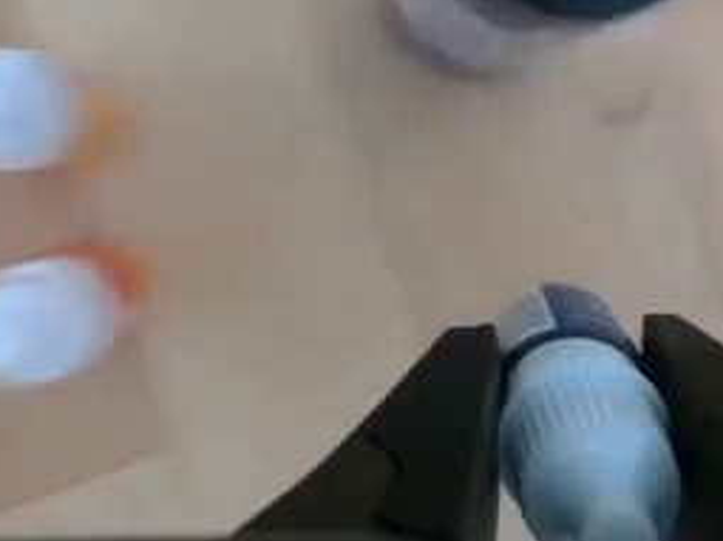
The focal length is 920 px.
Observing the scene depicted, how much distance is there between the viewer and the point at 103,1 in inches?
6.48

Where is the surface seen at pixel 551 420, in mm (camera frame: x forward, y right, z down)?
(81, 17, 13)

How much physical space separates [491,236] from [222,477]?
0.07 meters

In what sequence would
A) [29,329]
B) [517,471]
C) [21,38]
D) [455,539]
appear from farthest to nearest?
[21,38]
[29,329]
[517,471]
[455,539]

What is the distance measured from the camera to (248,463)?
17.3 cm

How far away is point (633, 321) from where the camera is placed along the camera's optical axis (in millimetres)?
174

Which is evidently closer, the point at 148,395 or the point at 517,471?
the point at 517,471

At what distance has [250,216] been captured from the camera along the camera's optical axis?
0.554 feet

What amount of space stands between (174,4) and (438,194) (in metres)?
0.06

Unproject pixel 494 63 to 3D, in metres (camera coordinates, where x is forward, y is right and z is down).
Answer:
(0.157, 0.023, -0.036)

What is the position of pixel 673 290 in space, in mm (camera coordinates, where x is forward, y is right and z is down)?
(173, 61, 4)

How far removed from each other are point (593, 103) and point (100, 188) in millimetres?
91

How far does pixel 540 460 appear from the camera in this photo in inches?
3.16

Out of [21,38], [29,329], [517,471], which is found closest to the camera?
[517,471]

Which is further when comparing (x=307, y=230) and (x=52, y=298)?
(x=307, y=230)

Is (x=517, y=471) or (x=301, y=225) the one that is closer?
(x=517, y=471)

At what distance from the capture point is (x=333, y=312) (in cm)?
17.1

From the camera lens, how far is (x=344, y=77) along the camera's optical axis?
16.7 centimetres

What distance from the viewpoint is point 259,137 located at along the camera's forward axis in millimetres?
168

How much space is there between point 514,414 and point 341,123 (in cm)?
9.4

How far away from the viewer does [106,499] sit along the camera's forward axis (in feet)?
0.56

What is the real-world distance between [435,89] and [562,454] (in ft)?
0.33

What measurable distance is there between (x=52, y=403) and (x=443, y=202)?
7.7 cm
